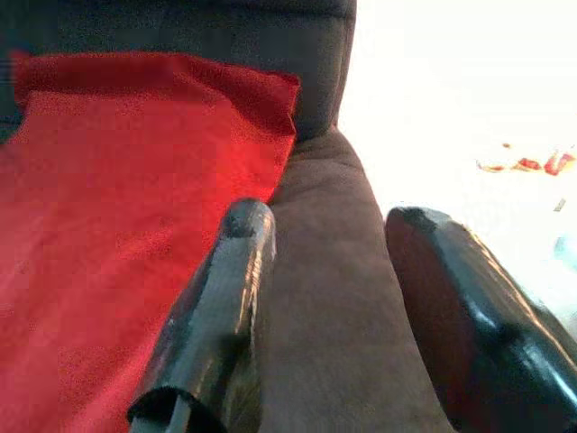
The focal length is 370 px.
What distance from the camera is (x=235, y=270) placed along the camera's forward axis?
6.4 centimetres

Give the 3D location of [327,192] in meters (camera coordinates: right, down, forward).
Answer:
(0.048, -0.027, 0.451)

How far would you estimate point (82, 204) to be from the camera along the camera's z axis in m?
0.341

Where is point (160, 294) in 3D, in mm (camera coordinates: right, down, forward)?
(-97, 61, 274)

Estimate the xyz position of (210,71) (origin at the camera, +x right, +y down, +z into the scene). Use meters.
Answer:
(-0.101, -0.183, 0.465)

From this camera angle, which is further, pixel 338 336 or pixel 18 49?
pixel 18 49

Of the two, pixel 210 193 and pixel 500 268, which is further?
pixel 210 193

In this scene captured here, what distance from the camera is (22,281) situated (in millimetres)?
273

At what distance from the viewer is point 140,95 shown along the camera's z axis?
0.455 meters

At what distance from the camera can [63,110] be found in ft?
1.467

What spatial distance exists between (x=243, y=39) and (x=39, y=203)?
0.319 metres

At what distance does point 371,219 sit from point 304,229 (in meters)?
0.089

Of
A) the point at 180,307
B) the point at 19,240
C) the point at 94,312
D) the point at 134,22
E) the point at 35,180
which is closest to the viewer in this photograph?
the point at 180,307

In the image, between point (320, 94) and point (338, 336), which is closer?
point (338, 336)

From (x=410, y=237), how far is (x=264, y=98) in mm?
424

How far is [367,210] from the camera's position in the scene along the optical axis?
1.430 ft

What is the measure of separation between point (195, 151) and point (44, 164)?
0.158 metres

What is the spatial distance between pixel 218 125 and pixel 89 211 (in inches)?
7.14

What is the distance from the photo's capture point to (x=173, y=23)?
482mm

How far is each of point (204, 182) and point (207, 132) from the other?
90 millimetres

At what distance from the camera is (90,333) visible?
246 millimetres

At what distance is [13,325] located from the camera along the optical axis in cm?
24.6

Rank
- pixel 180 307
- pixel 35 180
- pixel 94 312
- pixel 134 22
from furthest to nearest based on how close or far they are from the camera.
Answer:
pixel 134 22 > pixel 35 180 > pixel 94 312 > pixel 180 307
